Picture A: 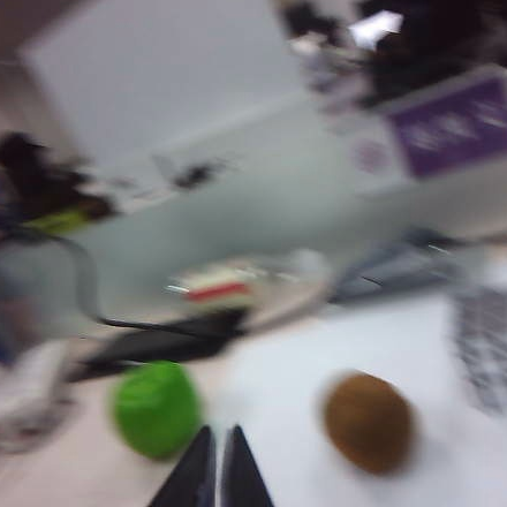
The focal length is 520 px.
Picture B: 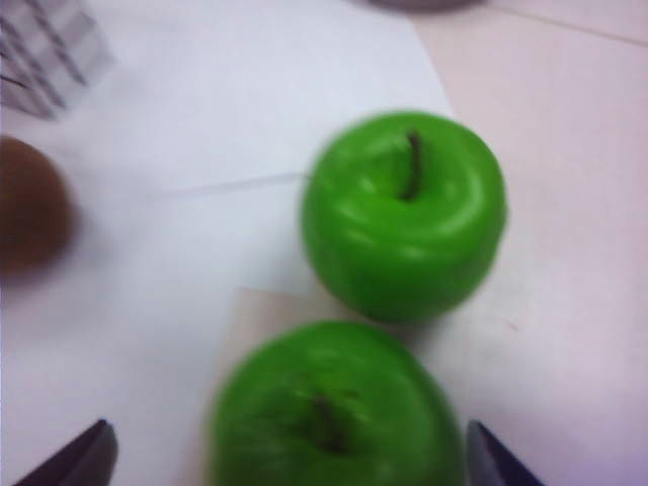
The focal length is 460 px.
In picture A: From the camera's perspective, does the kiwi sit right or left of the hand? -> right
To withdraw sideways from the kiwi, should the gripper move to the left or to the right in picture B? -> right
